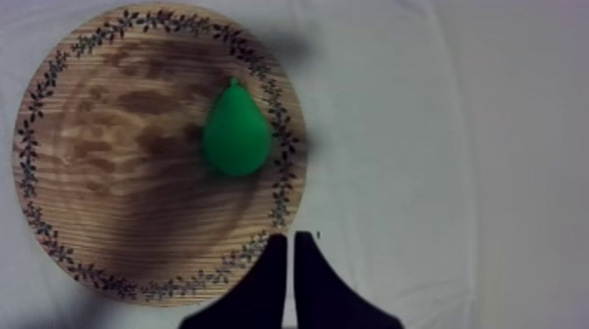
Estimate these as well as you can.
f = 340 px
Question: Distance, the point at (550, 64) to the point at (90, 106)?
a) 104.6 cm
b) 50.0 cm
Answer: b)

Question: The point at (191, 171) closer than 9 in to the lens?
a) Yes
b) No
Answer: b)

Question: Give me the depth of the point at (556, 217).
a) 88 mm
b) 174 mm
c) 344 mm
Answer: c)

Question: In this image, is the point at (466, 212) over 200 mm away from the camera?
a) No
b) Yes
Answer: b)

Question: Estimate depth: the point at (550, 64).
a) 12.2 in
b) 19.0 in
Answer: a)

